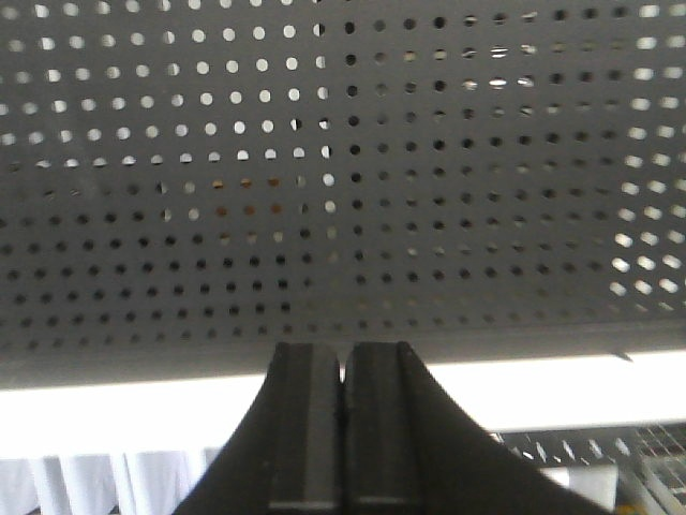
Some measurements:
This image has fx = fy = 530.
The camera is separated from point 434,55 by 0.290 meters.
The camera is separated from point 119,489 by 1.174 meters.
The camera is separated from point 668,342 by 0.346 meters.
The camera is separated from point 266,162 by 0.303 meters.
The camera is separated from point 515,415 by 0.321 meters.
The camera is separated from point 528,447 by 0.326 meters.
